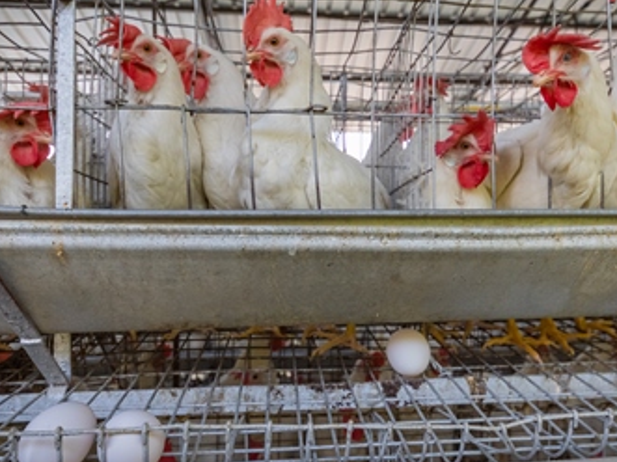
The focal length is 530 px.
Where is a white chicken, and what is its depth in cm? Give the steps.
Location: (560, 151)
Endpoints: (534, 356), (575, 36)
Span in the image = √((575 - 534)² + (356 - 36)²) = 323 px
Real span ≈ 30.5 cm
Depth = focal length · real span / span in the image = 530 · 30.5 / 323 = 50.0 cm
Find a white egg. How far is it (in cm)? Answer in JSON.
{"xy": [45, 446], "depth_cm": 35.8}
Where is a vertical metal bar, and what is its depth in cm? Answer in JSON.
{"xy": [64, 81], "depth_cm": 38.2}
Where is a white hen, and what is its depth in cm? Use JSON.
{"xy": [295, 127], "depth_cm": 50.5}
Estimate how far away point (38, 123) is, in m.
0.513
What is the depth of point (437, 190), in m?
0.572
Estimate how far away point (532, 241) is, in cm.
37.5
